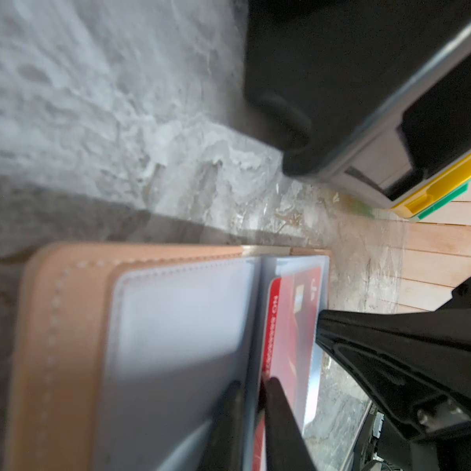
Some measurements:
Prompt: The red card at pixel [292, 318] is to the right of the end effector, true? Answer yes or no.
Response: Yes.

Prompt: Please tell me the depth of the red card at pixel [292, 318] as seen from the camera. No need to be exact.
Response: Around 5 inches.

